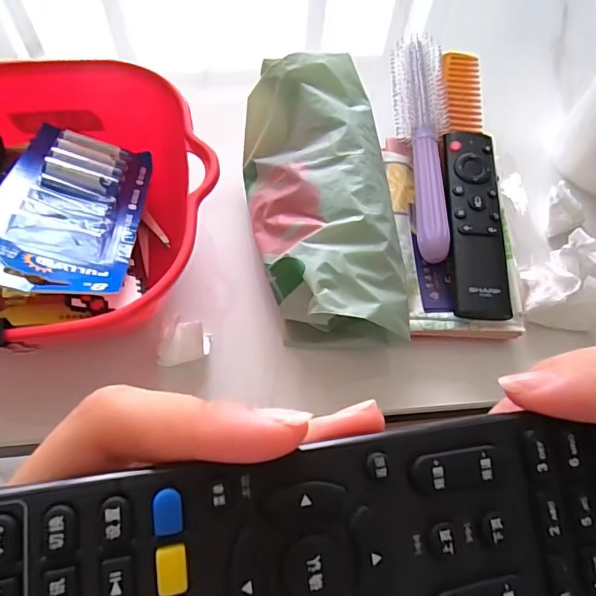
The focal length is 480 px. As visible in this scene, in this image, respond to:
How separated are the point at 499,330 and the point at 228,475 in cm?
28.9

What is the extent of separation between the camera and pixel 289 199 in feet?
1.096

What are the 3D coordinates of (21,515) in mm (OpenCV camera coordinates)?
(-47, 37, 81)

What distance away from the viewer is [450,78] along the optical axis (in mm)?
424

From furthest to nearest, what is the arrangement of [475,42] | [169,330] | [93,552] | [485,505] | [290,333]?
1. [475,42]
2. [290,333]
3. [169,330]
4. [485,505]
5. [93,552]

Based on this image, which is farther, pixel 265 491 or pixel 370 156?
pixel 370 156

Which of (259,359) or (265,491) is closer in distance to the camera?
(265,491)

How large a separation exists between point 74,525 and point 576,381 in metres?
0.104

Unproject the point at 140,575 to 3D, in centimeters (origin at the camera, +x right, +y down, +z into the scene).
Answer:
(-2.7, 4.8, 8.3)

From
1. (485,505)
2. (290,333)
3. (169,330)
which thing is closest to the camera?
(485,505)

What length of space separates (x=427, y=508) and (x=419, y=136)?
0.332 m

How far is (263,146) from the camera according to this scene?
36.4 centimetres

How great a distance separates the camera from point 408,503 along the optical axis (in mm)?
99

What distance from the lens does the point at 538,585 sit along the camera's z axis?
10.1cm

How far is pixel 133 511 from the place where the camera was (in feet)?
0.278

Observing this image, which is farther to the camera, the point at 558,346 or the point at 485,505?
the point at 558,346

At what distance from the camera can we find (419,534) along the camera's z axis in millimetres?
97

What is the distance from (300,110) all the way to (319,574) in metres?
0.325

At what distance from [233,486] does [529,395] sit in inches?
2.70

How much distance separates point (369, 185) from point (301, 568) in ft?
0.881

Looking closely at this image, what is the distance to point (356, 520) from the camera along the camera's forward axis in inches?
3.68

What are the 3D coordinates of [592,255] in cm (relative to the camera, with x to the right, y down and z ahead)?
(20.7, -3.0, 33.6)

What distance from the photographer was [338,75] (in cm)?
36.4
